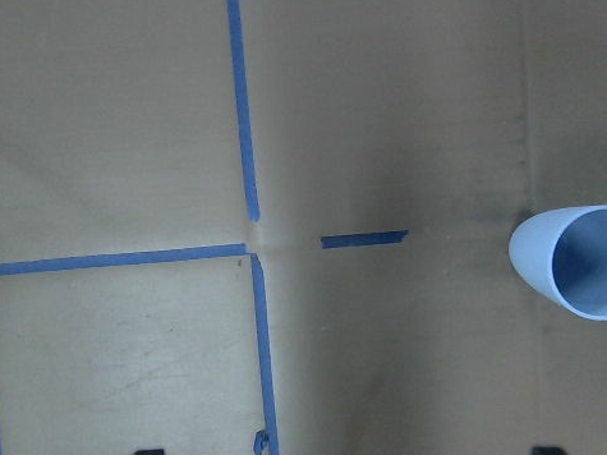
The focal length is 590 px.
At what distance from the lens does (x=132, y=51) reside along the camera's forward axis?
48.7 centimetres

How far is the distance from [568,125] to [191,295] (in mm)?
349

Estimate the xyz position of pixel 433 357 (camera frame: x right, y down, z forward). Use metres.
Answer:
(0.113, 0.113, 0.510)

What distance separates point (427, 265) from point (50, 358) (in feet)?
1.091

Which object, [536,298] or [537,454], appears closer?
[537,454]

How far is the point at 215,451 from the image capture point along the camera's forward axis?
51.4cm

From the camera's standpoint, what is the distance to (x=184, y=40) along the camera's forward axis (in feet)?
1.597

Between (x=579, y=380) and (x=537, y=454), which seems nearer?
(x=537, y=454)

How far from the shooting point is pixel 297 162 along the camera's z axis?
0.496 m

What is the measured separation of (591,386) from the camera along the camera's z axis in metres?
0.515

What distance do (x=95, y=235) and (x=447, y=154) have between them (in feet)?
0.998

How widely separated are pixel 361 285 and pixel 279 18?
0.761 feet

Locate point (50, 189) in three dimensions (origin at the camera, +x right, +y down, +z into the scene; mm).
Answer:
(-211, -31, 495)

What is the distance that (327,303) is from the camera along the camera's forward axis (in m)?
0.505

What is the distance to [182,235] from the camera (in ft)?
1.638

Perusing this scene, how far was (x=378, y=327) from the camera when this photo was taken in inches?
19.99

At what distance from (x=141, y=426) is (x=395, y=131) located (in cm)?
33.4

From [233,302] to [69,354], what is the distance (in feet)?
0.483

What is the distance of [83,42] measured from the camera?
1.594ft

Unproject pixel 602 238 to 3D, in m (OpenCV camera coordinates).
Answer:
(0.229, 0.008, 0.452)

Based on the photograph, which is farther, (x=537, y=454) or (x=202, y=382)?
(x=202, y=382)
